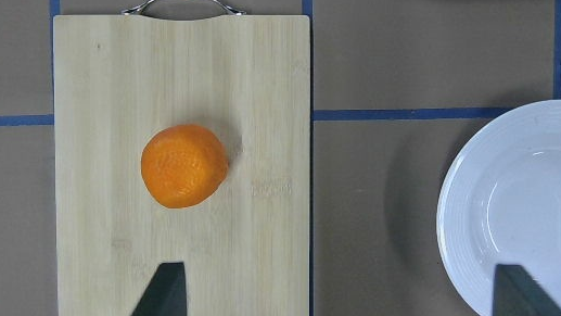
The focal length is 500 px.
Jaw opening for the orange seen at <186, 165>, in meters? 0.074 m
